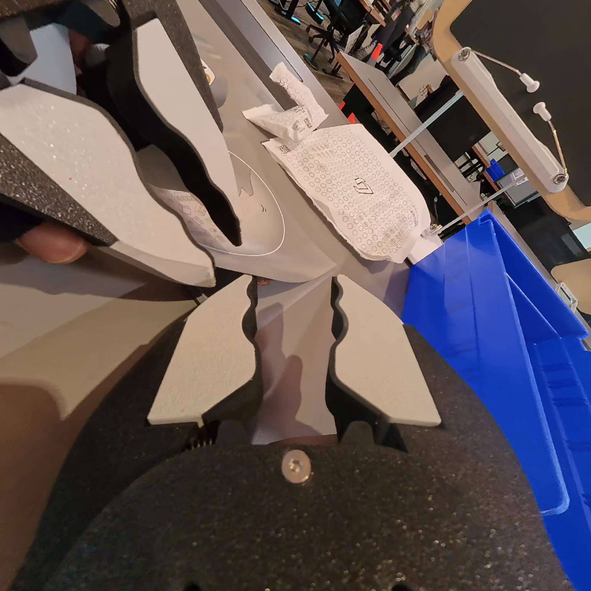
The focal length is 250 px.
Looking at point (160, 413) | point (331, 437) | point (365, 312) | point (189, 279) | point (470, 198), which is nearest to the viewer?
point (160, 413)

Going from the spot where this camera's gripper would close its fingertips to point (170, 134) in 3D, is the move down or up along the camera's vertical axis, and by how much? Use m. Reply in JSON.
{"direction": "up", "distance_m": 0.055}

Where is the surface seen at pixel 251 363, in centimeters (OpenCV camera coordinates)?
(-1.4, 2.1, 7.6)

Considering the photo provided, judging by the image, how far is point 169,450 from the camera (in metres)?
0.055

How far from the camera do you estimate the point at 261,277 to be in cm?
18.5

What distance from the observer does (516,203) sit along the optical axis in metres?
1.747

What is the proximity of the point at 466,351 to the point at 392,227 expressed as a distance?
6.87 inches

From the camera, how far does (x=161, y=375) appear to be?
0.072m

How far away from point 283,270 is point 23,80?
0.499 ft

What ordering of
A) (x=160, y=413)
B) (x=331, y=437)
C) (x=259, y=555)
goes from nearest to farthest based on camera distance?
(x=259, y=555) → (x=160, y=413) → (x=331, y=437)

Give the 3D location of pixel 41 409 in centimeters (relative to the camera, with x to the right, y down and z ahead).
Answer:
(-9.8, 4.4, 9.6)

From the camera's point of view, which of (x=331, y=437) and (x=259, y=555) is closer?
(x=259, y=555)

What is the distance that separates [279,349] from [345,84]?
16.358 feet

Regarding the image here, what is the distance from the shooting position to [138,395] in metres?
0.067

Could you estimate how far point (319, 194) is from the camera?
262mm

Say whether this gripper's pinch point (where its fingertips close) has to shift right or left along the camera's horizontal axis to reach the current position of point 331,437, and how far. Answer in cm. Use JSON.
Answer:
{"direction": "right", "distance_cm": 2.4}

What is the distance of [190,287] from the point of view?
14.9cm

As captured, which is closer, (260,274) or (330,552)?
(330,552)

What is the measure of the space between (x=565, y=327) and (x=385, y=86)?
1.912 meters

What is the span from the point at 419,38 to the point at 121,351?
6.321 m

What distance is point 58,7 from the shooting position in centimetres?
6.8

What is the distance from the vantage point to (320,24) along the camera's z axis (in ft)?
14.804

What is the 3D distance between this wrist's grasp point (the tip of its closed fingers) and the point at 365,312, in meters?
0.056

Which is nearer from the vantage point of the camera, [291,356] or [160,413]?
[160,413]

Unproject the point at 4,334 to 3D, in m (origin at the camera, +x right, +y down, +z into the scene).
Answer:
(-0.116, 0.015, 0.099)

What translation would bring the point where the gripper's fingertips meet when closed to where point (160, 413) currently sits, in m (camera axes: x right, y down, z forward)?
(-0.034, 0.039, -0.082)
